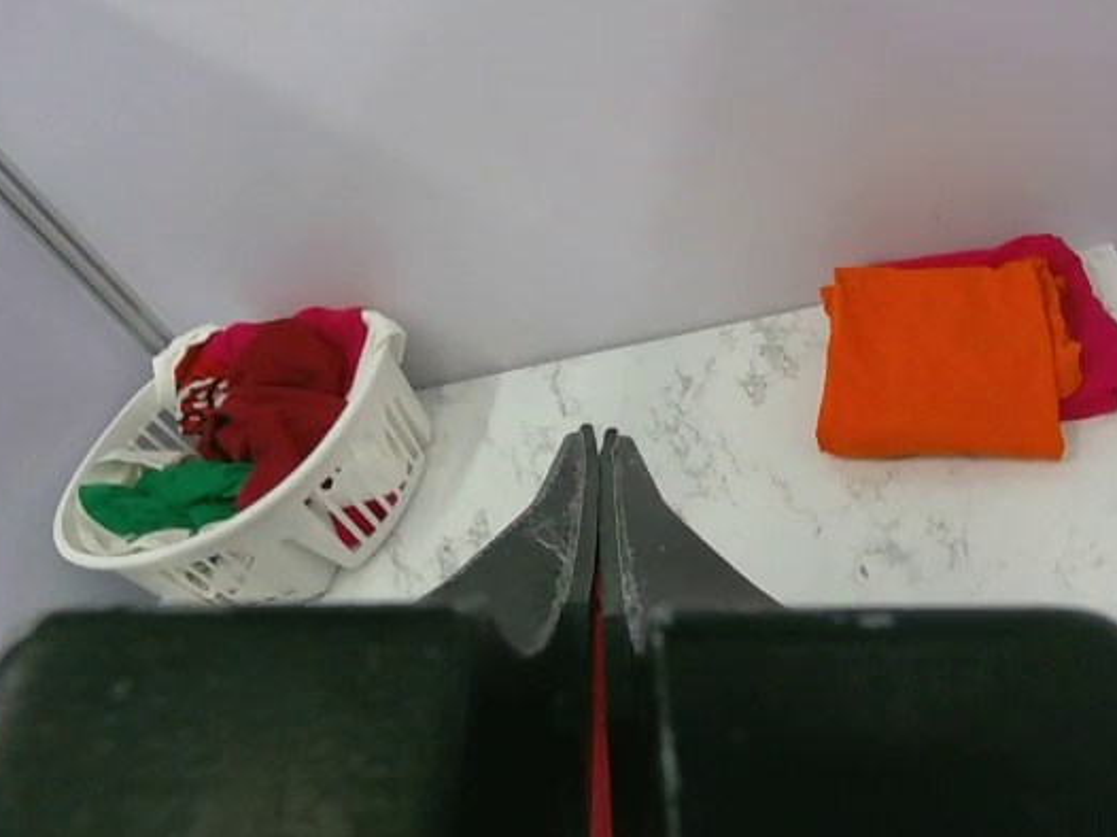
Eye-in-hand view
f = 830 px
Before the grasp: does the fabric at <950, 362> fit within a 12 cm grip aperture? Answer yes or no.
no
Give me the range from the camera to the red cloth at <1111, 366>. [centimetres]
69.2
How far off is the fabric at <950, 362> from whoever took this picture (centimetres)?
72.7
